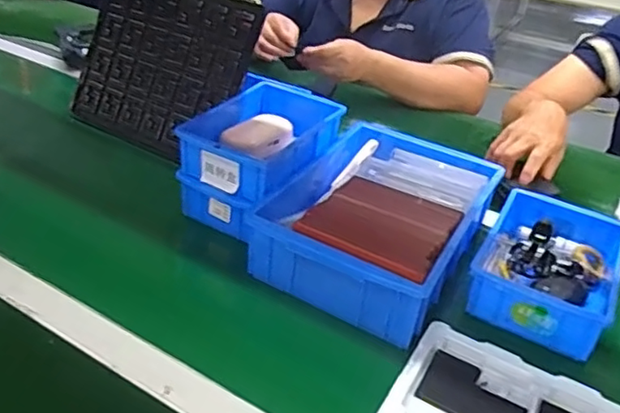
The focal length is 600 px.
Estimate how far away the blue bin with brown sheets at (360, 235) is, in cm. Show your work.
Opposite edges: (251, 214), (435, 302)
Actual size ~ 24.4 cm
Apparent size = sqrt((435 - 251)**2 + (302 - 214)**2) = 204 px
Depth = focal length * actual size / apparent size = 600 * 24.4 / 204 = 71.8 cm
